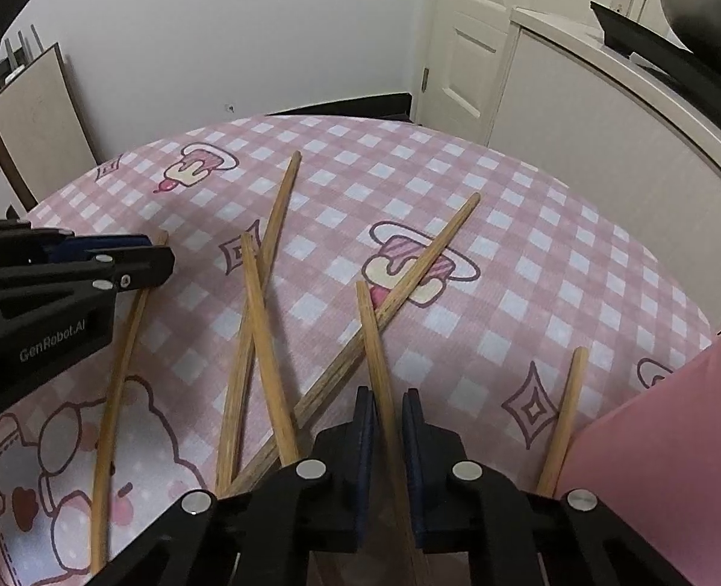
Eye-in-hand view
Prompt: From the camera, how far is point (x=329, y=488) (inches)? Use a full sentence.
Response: Point (x=329, y=488) sits 2.9in from the camera.

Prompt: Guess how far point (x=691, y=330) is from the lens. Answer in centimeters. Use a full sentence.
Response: The range from the camera to point (x=691, y=330) is 14.5cm.

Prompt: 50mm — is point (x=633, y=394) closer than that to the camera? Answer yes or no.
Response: No

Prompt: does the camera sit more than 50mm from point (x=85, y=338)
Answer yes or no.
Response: Yes

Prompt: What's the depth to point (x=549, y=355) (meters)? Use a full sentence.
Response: The distance between the lens and point (x=549, y=355) is 0.138m.

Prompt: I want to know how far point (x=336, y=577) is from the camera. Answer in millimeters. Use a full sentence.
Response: In camera coordinates, point (x=336, y=577) has a depth of 91mm.

